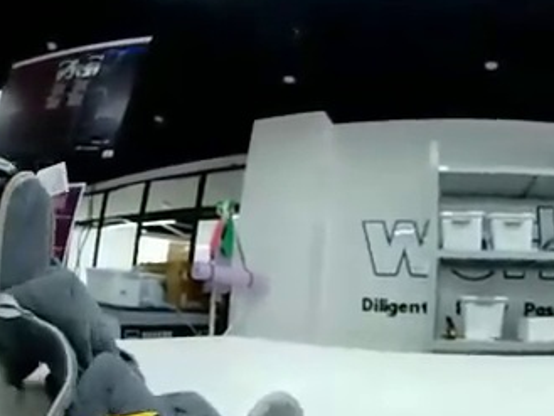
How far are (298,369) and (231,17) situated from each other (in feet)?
8.704

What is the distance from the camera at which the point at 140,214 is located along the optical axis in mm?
4998

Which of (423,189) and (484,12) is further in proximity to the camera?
(423,189)

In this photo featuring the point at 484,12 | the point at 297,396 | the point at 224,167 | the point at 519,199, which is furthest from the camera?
the point at 224,167

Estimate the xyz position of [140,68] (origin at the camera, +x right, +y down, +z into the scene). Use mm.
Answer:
(-369, -369, 839)

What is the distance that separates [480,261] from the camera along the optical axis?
7.623 feet

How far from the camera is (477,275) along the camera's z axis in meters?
2.370

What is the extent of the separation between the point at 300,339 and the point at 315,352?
1928 millimetres

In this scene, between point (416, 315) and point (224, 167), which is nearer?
point (416, 315)

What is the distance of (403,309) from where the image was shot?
256.2 cm

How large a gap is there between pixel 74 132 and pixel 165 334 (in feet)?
6.877

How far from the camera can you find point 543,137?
2.444 metres

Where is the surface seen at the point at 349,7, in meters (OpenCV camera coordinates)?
(0.427, -1.458, 2.242)

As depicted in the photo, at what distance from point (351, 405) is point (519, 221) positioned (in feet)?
6.456

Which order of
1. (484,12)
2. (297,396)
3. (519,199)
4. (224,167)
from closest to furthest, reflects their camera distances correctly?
(297,396), (484,12), (519,199), (224,167)

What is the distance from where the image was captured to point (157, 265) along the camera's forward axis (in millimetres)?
3177

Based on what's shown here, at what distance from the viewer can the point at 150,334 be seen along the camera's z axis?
2.400 meters

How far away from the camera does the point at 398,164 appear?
2939mm

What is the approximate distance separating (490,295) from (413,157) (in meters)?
1.337

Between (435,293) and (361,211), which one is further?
(361,211)

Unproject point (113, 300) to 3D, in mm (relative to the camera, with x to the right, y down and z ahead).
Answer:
(-1182, 591, 2280)

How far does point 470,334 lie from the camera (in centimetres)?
190.9

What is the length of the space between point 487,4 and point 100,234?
5784mm
